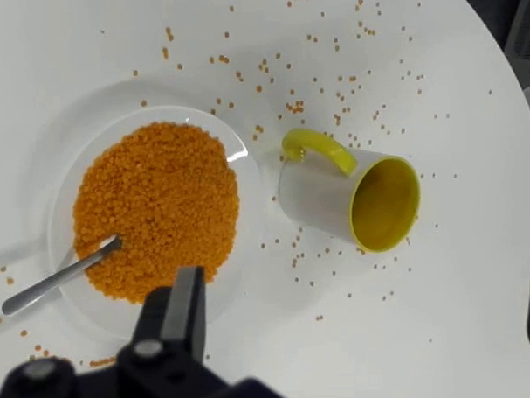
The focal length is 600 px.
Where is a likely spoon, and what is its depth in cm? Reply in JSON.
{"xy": [24, 299], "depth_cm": 40.8}
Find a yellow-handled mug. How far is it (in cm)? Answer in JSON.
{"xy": [347, 190], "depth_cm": 46.9}
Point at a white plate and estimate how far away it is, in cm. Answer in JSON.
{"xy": [110, 312], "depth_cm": 46.2}
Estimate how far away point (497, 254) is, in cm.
77.0
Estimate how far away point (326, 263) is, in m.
0.599
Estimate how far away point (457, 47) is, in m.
0.641
